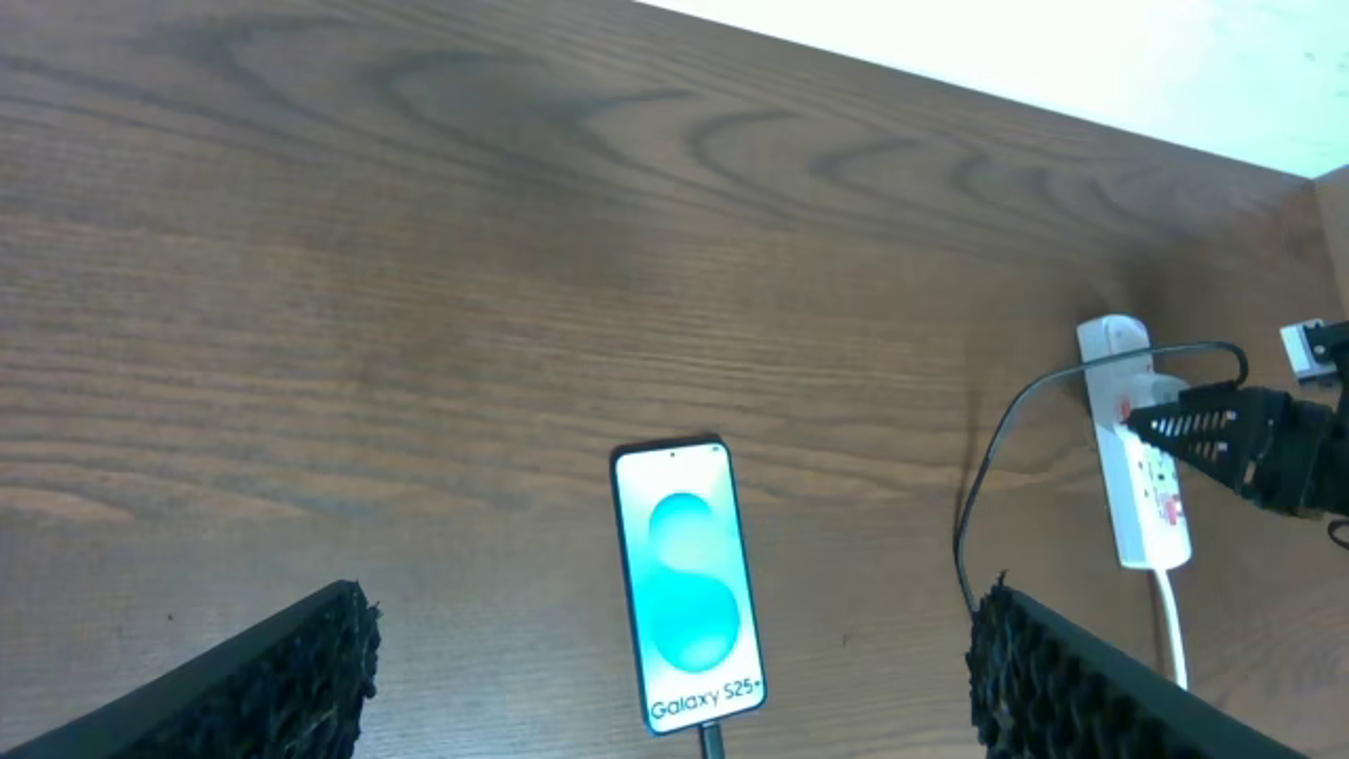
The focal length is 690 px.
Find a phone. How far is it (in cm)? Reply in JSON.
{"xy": [681, 536], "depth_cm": 40.3}
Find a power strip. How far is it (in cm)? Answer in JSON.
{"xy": [1126, 388], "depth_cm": 53.4}
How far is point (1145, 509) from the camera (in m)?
0.534
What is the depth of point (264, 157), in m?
0.367
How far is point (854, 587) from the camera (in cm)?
44.9
